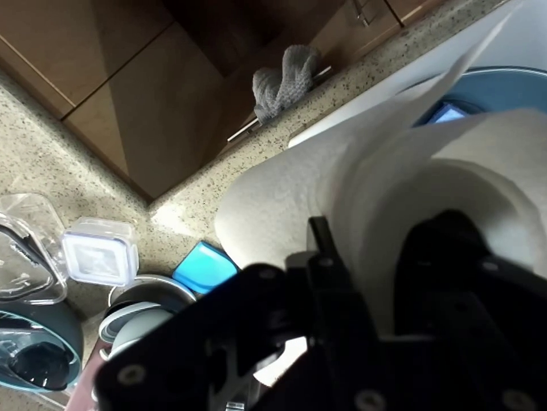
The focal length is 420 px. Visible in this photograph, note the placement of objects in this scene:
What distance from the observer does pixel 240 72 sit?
1253 millimetres

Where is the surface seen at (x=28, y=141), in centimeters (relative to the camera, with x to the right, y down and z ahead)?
(-37.0, -9.6, 63.0)

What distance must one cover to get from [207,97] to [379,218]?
3.465 ft

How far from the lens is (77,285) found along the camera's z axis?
809 mm

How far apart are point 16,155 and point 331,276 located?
67.8 cm

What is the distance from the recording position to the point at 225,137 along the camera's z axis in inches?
30.88

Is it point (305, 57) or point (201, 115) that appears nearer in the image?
point (305, 57)

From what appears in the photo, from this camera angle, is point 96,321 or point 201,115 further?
point 201,115

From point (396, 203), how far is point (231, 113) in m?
0.81

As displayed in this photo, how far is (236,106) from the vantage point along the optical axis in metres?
0.94

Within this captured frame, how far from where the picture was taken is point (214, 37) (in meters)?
1.30

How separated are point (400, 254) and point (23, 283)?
28.24 inches

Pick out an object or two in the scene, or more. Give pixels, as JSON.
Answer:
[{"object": "small clear lidded box", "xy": [98, 252]}]

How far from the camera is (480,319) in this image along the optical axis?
9.3 cm

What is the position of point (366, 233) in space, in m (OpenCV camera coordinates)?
(0.034, 0.010, 0.154)

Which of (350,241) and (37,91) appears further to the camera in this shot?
(37,91)

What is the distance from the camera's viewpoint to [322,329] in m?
0.09

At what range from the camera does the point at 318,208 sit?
17.7cm
